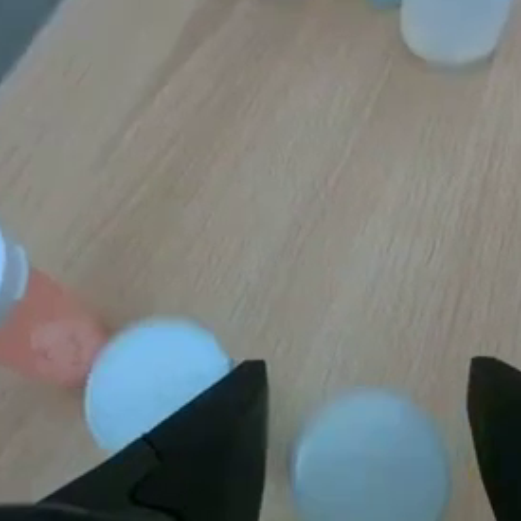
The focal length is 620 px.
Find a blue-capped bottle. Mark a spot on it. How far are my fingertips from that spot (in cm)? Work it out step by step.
Where the fingertips would meet: at (367, 388), depth ≈ 11.0 cm
Blue-capped bottle: at (366, 470), depth ≈ 9.7 cm
Ahead = object depth - fingertip depth = 9.7 - 11.0 = -1.3 cm
Right of the fingertips ≈ -0.1 cm
Down from the fingertips ≈ 1.1 cm
Total distance = √(ahead² + right² + down²) = √((-1.3)² + (-0.1)² + 1.1²) = 1.7 cm
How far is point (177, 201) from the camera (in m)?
0.190
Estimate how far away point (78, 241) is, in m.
0.187
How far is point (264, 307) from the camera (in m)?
0.176
